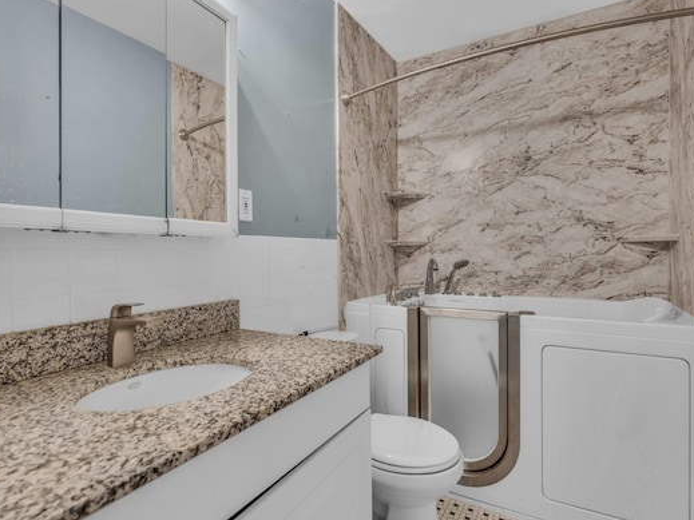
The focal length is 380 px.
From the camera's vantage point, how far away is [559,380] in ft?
5.48

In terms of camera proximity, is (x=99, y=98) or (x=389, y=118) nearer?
(x=99, y=98)

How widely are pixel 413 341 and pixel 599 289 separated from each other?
4.11ft

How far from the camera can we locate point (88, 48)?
985mm

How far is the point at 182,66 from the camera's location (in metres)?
1.22

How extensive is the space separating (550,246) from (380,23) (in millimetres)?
1765

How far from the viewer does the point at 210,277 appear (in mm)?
1343

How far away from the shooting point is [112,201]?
102cm

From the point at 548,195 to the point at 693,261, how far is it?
0.91 meters

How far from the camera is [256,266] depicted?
155cm

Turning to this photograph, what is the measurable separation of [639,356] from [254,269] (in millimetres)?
1587

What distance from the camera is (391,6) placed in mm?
2224

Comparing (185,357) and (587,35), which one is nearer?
(185,357)

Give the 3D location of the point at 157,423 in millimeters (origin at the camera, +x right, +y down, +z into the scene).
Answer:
(-310, 266, 625)

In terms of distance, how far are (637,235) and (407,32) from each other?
188 cm

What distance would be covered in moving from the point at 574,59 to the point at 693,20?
0.73 m

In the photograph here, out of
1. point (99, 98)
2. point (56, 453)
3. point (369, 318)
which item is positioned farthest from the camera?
point (369, 318)

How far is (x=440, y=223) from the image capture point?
109 inches

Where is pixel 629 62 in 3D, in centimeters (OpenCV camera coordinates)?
(165, -116, 225)

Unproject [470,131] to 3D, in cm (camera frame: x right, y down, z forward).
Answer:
(86, -90, 267)

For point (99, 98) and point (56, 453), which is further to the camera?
point (99, 98)

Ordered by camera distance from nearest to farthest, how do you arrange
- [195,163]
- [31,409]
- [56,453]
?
[56,453] < [31,409] < [195,163]

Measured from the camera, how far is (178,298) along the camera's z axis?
48.5 inches
